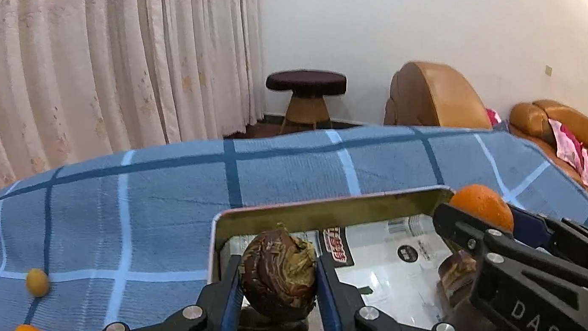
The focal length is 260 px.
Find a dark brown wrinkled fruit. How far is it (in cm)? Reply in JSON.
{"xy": [278, 262], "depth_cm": 9.5}
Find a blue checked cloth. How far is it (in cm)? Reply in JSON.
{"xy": [118, 230], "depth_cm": 20.4}
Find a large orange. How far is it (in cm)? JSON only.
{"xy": [478, 201], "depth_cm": 11.0}
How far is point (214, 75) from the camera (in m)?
1.687
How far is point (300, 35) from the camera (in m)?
2.023
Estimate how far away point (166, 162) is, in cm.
22.4
